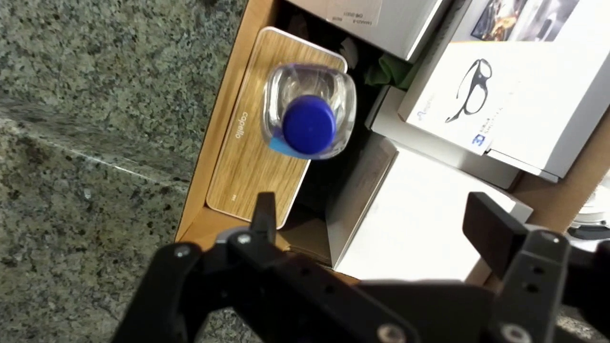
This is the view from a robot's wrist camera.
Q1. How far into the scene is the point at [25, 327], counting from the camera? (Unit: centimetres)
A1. Somewhere near 50.7 cm.

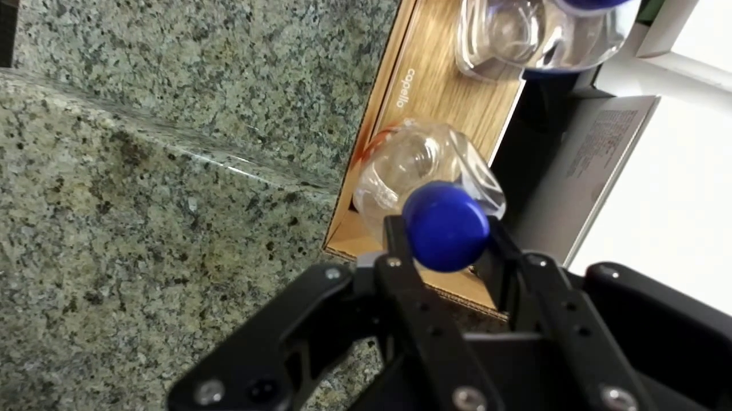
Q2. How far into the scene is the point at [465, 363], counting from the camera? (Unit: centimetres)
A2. Somewhere near 7.8 cm.

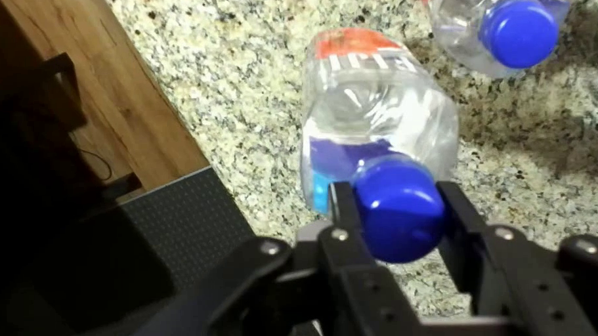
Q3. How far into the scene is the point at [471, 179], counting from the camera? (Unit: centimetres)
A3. Somewhere near 45.1 cm.

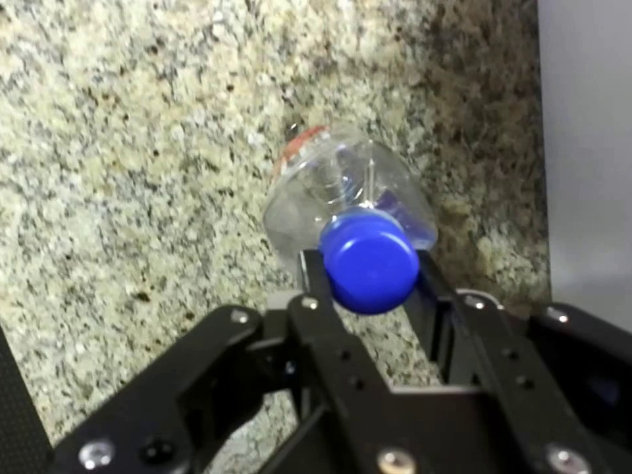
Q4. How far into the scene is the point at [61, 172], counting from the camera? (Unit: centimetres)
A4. Somewhere near 35.9 cm.

